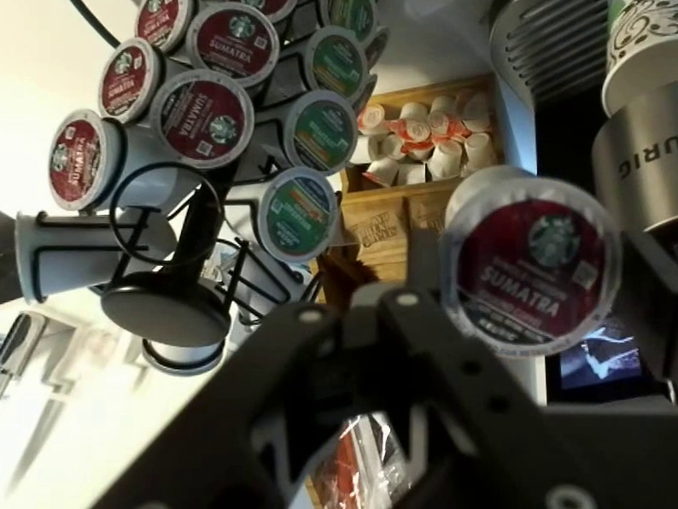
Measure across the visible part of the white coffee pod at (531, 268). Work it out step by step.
Real span: about 4.5 cm
Edge pixels: (441, 246), (618, 290)
Span in pixels = sqrt((618 - 441)^2 + (290 - 246)^2) = 182 px
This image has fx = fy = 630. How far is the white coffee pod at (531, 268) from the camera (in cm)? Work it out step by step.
Distance = focal length * real span / span in pixels = 630 * 4.5 / 182 = 15.6 cm
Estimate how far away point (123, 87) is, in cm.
33.8
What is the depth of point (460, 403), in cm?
8.8
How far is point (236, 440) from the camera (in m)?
0.086
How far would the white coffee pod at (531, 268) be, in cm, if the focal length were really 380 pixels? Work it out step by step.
Distance = focal length * real span / span in pixels = 380 * 4.5 / 182 = 9.4 cm
